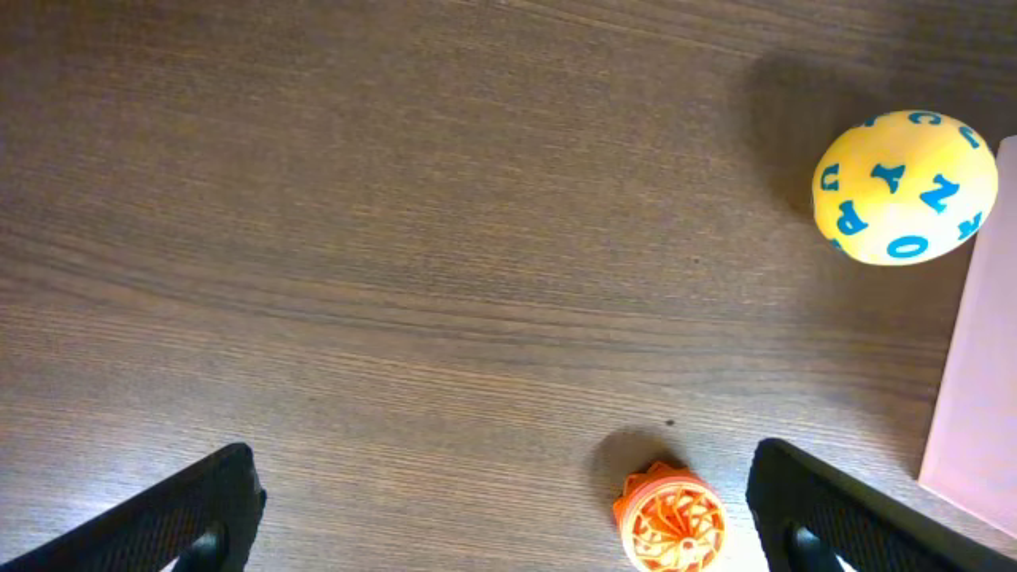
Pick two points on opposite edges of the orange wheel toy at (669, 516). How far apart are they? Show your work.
True size ~ 5.2 cm
Endpoints: (614, 516), (725, 516)
Size in pixels = 725 - 614 = 111 px
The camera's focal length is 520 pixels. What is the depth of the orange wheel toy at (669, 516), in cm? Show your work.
Depth = focal length * true size / size in pixels = 520 * 5.2 / 111 = 24.4 cm
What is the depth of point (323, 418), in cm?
25.9
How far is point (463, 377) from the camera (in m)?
0.261
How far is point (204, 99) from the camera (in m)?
0.247
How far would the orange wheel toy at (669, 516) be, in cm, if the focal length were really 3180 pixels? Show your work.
Depth = focal length * true size / size in pixels = 3180 * 5.2 / 111 = 149.0 cm
